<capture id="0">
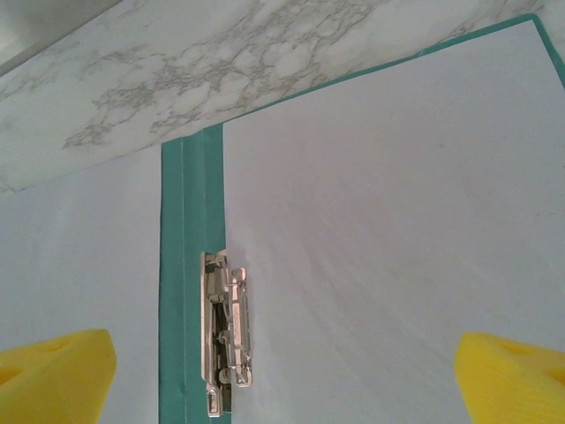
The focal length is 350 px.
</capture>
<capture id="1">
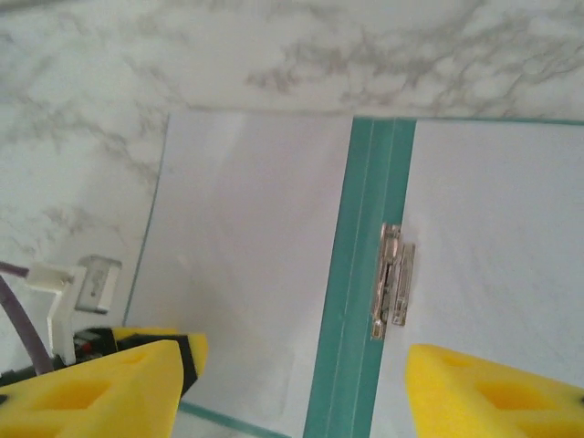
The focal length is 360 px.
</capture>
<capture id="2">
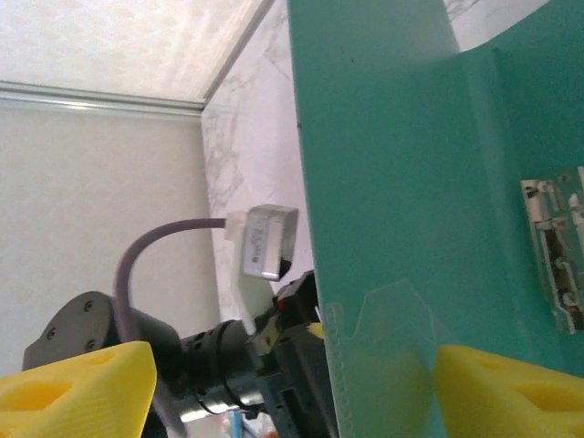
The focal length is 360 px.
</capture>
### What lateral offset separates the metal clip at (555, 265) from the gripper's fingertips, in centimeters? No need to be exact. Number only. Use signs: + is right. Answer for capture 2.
16

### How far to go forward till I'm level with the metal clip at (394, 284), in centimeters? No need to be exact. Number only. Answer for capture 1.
19

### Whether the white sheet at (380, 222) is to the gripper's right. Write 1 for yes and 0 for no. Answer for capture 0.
1

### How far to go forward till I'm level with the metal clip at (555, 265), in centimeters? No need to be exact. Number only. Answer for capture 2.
12

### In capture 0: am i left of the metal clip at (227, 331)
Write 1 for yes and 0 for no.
0

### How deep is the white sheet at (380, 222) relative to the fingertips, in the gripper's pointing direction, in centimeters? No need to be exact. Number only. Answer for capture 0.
12

